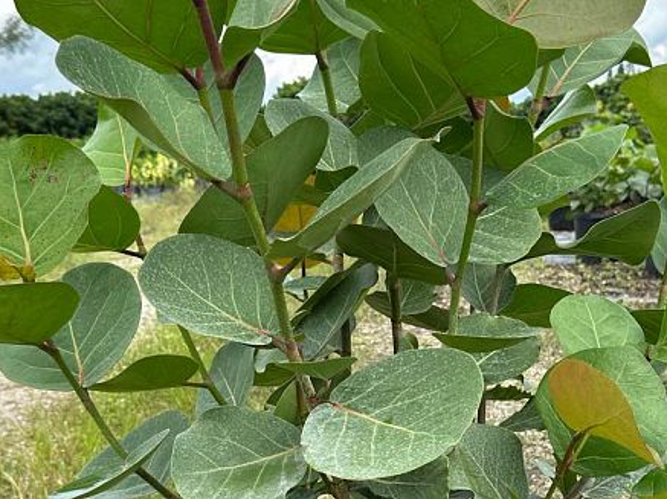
Seen from the camera, the plant stem seen at (472, 211) lies at a depth of five feet.
